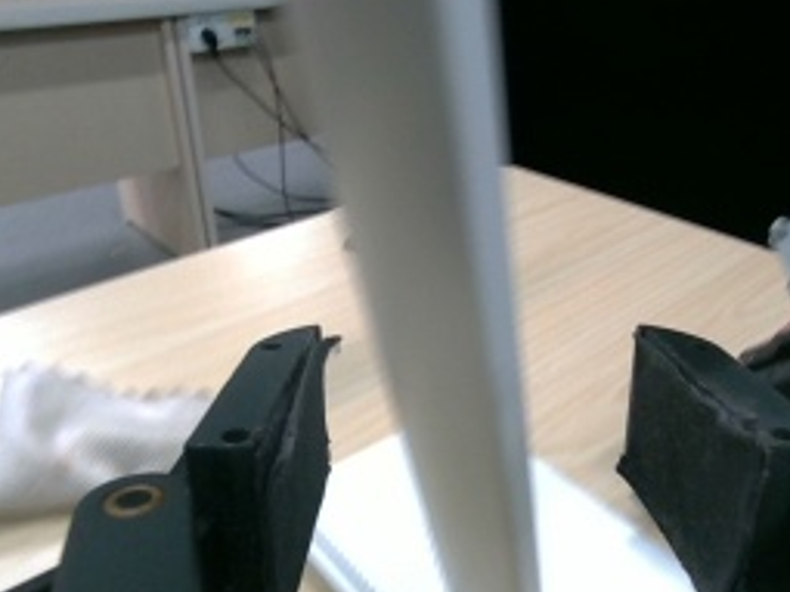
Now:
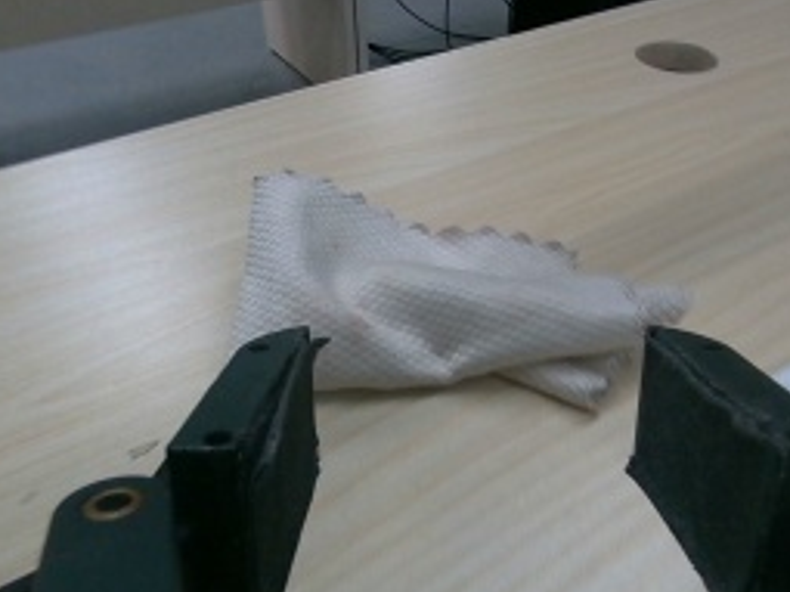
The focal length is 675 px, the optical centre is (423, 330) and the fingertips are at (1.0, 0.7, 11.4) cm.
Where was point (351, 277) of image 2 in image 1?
[64, 435]
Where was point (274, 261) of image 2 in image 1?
[4, 432]
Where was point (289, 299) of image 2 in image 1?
[11, 456]
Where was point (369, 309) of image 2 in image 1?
[76, 454]
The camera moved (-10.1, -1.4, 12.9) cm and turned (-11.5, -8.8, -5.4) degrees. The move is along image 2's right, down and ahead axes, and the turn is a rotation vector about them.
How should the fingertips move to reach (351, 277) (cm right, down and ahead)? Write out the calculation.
In image 1: (64, 435)
Lens distortion: small
Without the rotation = (64, 435) rotated by (11.5, 8.8, 5.4) degrees = (188, 269)
Shift in x = 188 - 351 = -163 px
Pixels from centre = 188 - 423 = -235 px
Depth = (focal length * move right - pixels from centre * move ahead) / shift = (675 * (-10.1) - (-235) * 12.9) / (-163) = (-6817.5 - (-3031.5)) / (-163) = -3786 / (-163) = 23.2 cm
Right of the camera = (x - centre x) * depth / focal length = (351 - 423) * 23.2 / 675 = -2.5 cm
Down from the camera = (y - centre y) * depth / focal length = (277 - 330) * 23.2 / 675 = -1.8 cm
From the fingertips = (right, down, depth) - fingertips = (-2.5, -1.8, 23.2) - (1.0, 0.7, 11.4) = (-3.5, -2.5, 11.8) cm
Is that point where the fingertips would close? no
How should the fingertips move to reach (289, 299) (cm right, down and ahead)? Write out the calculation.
In image 1: (11, 456)
Lens distortion: small
Without the rotation = (11, 456) rotated by (11.5, 8.8, 5.4) degrees = (143, 284)
Shift in x = 143 - 289 = -146 px
Pixels from centre = 143 - 423 = -280 px
Depth = (focal length * move right - pixels from centre * move ahead) / shift = (675 * (-10.1) - (-280) * 12.9) / (-146) = (-6817.5 - (-3612)) / (-146) = -3205.5 / (-146) = 22.0 cm
Right of the camera = (x - centre x) * depth / focal length = (289 - 423) * 22.0 / 675 = -4.4 cm
Down from the camera = (y - centre y) * depth / focal length = (299 - 330) * 22.0 / 675 = -1.0 cm
From the fingertips = (right, down, depth) - fingertips = (-4.4, -1.0, 22.0) - (1.0, 0.7, 11.4) = (-5.4, -1.7, 10.6) cm
Is that point where the fingertips would close? no
